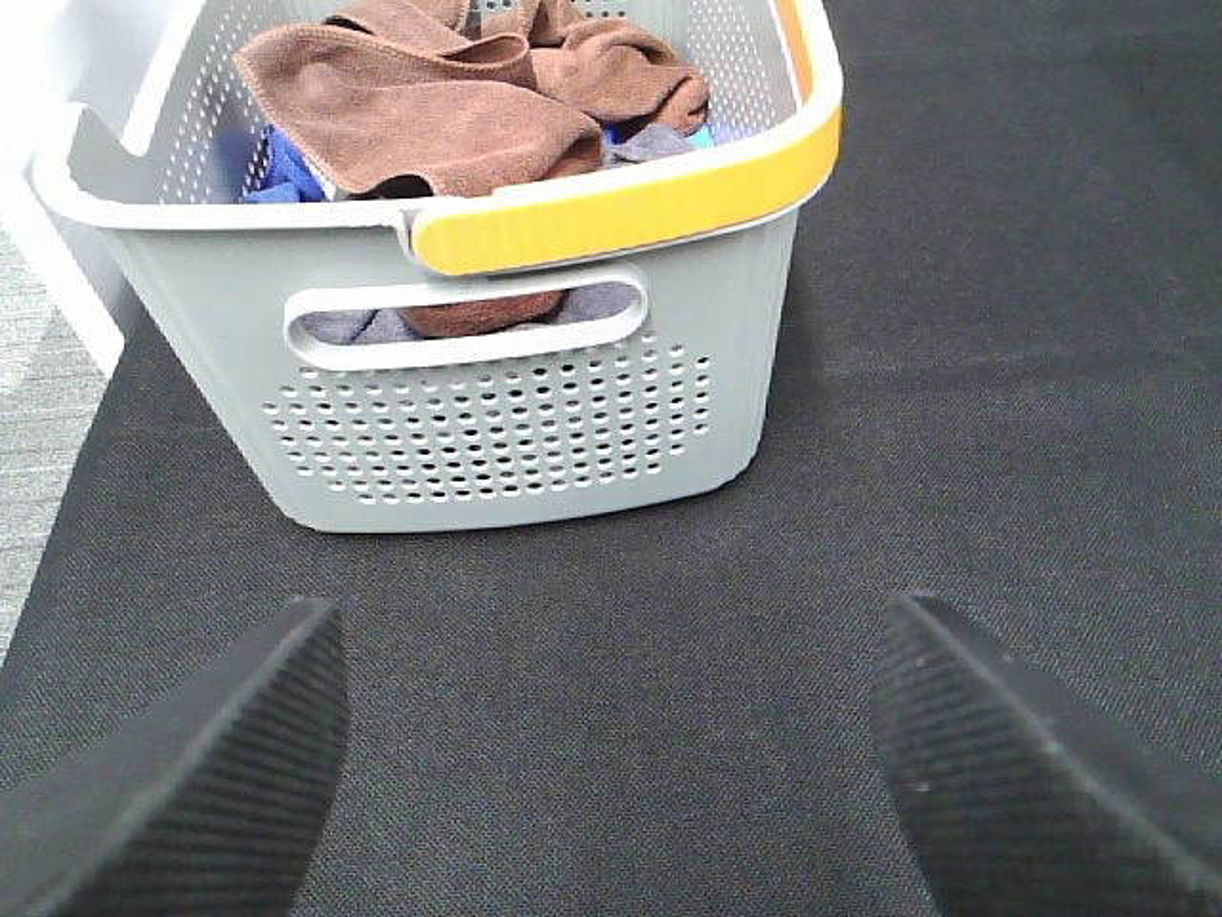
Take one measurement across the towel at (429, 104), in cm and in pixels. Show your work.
True size ~ 13.5 cm
Edges: (260, 104), (562, 104)
Size in pixels = 562 - 260 = 302 px
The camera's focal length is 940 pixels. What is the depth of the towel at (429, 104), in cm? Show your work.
Depth = focal length * true size / size in pixels = 940 * 13.5 / 302 = 42.0 cm
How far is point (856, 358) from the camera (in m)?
0.487
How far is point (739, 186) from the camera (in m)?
0.286
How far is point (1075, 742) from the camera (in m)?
0.083
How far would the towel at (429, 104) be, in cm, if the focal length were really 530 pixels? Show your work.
Depth = focal length * true size / size in pixels = 530 * 13.5 / 302 = 23.7 cm
